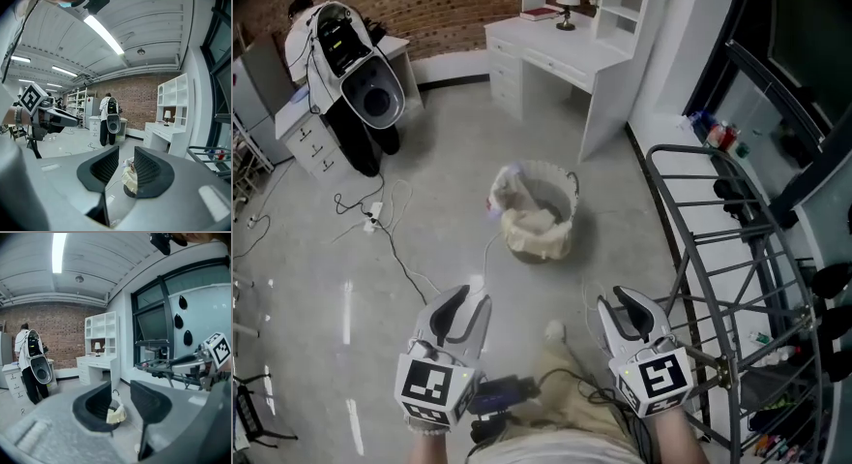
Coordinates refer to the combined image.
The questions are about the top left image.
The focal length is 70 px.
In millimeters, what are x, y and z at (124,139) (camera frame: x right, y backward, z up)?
(288, -2263, -830)

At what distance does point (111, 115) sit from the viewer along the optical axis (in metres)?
1.677

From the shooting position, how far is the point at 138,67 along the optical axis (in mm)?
1870

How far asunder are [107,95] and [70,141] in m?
1.791

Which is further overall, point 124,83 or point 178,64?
point 124,83

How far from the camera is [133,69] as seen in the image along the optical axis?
2024 mm

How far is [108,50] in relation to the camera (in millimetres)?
1669

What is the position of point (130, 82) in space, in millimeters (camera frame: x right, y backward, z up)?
(579, -2499, 1324)

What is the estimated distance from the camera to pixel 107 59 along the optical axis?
214.2 centimetres

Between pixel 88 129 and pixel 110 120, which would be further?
pixel 88 129

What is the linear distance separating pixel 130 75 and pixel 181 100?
6.928 ft

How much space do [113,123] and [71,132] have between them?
2007 millimetres

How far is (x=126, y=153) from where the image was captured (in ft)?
5.057

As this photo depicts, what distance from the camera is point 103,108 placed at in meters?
1.758

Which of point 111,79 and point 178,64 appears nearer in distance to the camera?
point 178,64

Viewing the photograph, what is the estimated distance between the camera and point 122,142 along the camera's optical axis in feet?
7.000

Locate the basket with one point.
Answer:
[229, 165]

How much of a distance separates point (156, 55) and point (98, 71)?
269.8 cm
